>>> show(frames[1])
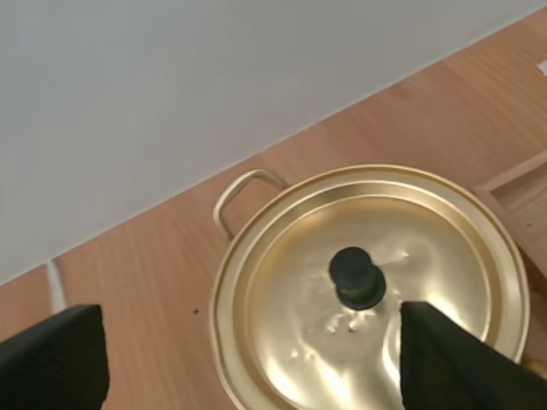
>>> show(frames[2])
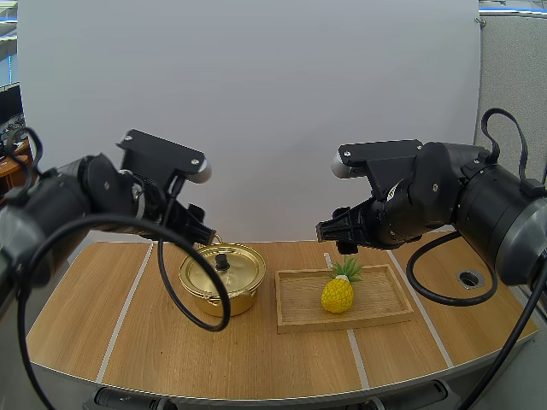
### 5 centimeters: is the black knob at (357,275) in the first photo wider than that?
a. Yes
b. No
b

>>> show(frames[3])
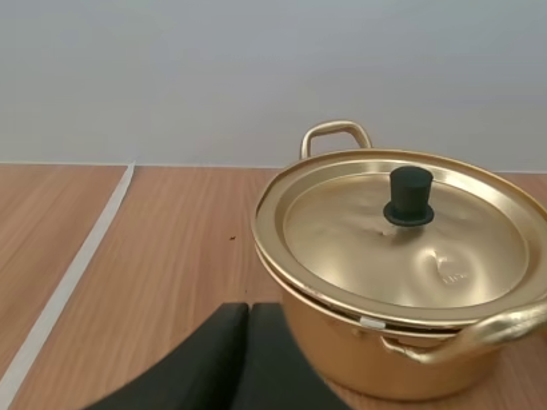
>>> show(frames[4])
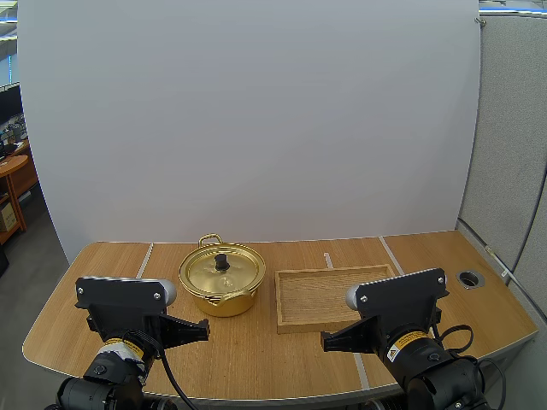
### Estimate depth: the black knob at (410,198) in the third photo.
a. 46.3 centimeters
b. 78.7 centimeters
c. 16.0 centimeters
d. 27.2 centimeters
d

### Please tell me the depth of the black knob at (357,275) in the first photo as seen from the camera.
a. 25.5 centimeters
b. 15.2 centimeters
a

